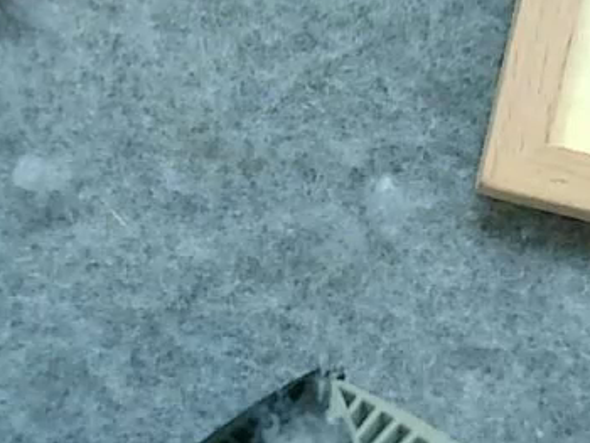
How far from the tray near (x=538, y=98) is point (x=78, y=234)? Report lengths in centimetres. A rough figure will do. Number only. 8
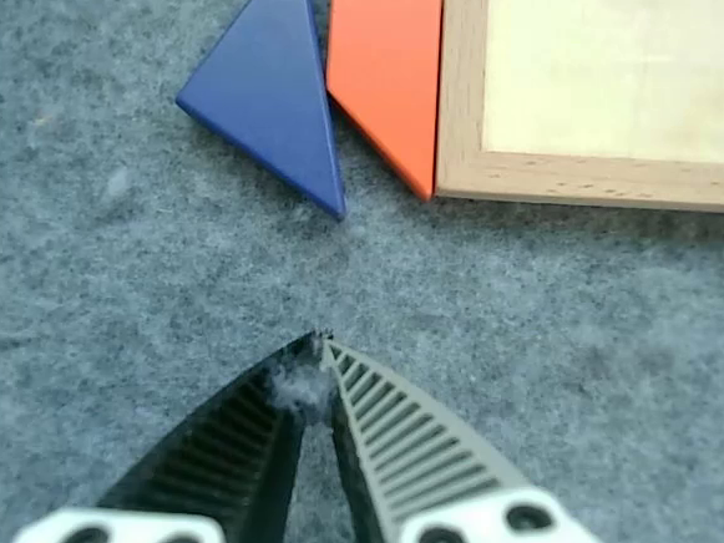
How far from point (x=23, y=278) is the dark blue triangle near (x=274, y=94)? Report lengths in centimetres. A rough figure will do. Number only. 7
